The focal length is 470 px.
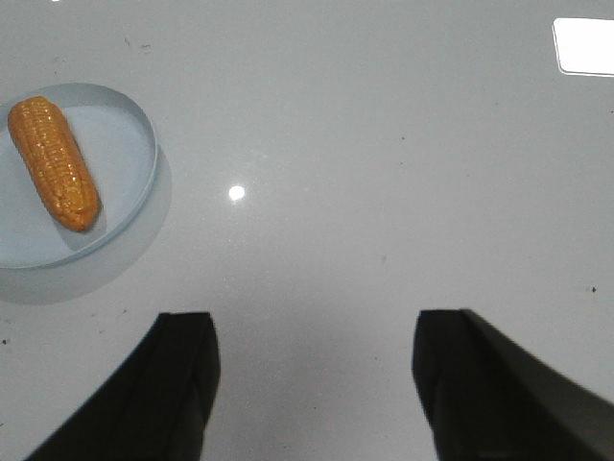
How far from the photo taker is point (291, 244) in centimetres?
37.5

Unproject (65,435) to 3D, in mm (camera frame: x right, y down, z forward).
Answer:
(-36, 33, 73)

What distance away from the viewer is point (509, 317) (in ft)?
1.118

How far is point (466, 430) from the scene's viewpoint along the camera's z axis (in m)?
0.079

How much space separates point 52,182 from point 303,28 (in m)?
0.284

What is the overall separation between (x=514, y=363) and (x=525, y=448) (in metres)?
0.015

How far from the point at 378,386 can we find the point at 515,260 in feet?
0.467

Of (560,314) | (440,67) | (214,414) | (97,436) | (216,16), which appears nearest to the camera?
(97,436)

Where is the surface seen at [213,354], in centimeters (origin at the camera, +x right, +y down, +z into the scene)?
(-2.0, 3.1, 10.7)

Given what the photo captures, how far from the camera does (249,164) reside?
41.2 centimetres

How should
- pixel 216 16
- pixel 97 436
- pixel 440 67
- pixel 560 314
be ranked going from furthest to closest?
pixel 216 16 → pixel 440 67 → pixel 560 314 → pixel 97 436

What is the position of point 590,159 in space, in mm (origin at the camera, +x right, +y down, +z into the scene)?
(240, -50, 399)

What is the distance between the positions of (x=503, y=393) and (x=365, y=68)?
1.363ft

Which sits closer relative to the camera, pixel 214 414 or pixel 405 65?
pixel 214 414

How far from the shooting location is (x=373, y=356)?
0.332 metres

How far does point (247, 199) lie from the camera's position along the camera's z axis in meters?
0.396

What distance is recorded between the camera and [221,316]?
1.148ft

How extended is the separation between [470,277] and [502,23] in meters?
0.279

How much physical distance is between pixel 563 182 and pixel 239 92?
0.296 metres

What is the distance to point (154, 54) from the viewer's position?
481 millimetres

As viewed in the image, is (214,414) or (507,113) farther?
(507,113)

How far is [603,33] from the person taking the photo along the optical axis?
18.38 inches

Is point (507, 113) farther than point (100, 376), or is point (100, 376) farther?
point (507, 113)
